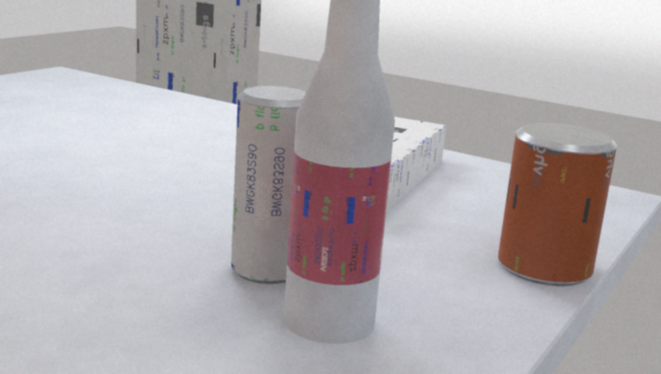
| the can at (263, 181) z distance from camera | 57.6 centimeters |
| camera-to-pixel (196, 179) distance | 81.7 centimeters |
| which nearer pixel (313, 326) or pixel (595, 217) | pixel (313, 326) |
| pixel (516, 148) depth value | 63.5 centimeters |
